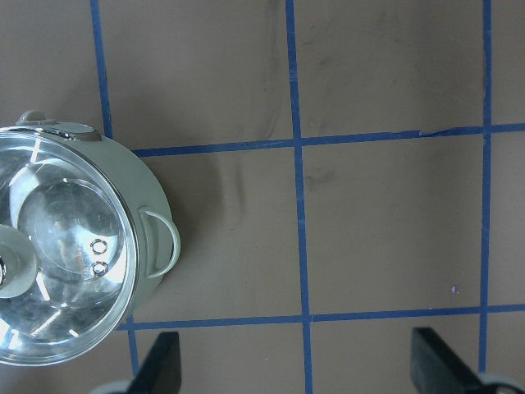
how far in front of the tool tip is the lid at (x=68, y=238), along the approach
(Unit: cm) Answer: 27.8
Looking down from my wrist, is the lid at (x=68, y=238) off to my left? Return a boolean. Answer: true
